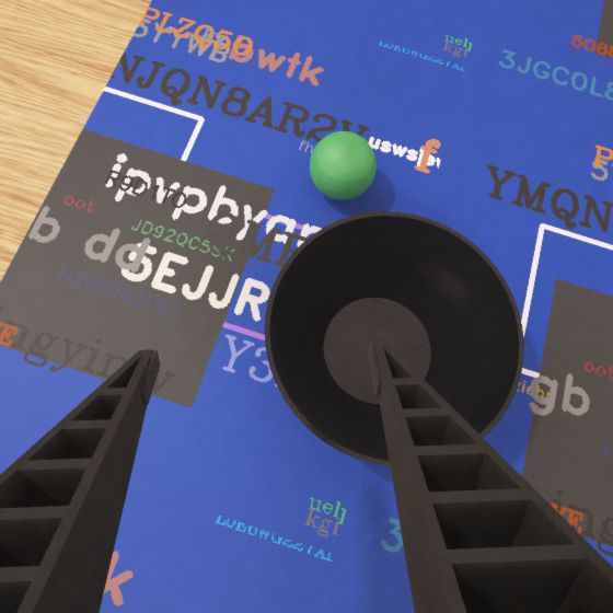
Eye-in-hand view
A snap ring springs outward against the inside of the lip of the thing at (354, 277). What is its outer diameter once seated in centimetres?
12.1
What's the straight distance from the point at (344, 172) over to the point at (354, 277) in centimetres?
6.0
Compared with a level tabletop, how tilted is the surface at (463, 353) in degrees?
52
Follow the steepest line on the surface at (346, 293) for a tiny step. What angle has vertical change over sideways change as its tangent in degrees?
49
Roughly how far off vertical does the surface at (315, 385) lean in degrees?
38
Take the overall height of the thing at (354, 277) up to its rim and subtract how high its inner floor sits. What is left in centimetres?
4.4
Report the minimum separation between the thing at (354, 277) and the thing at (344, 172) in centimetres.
3.6
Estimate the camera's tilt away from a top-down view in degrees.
17
